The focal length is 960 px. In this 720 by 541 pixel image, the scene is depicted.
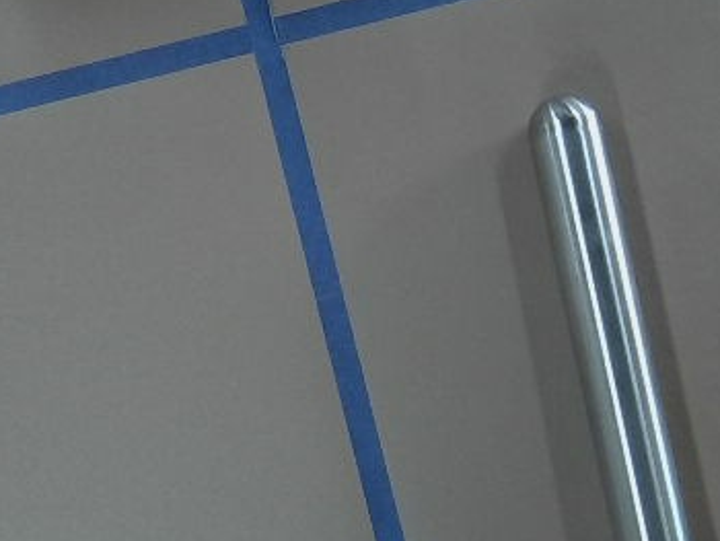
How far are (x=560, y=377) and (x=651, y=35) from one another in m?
0.122

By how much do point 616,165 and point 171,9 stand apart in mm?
162

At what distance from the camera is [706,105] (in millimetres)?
332

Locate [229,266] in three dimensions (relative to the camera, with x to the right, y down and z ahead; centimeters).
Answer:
(-4.5, -0.1, 33.2)

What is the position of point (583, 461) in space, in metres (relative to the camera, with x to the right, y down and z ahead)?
(0.078, 0.067, 0.339)

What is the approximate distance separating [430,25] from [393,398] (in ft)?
0.425

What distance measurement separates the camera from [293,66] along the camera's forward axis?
0.328 metres

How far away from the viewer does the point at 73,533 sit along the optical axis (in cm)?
33.7

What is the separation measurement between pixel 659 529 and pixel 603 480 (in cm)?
2.3

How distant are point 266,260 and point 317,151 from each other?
0.137ft

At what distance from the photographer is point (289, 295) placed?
333 mm

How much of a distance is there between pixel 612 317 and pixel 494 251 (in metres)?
0.045

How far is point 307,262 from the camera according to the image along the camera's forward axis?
33.2 cm

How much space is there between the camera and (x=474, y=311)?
33.5 cm

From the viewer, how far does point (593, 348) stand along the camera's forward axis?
323 mm

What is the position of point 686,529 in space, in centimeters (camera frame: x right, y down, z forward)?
(10.9, 8.7, 32.5)

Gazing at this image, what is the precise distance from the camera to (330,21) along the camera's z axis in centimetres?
32.8

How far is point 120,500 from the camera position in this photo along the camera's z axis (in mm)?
336
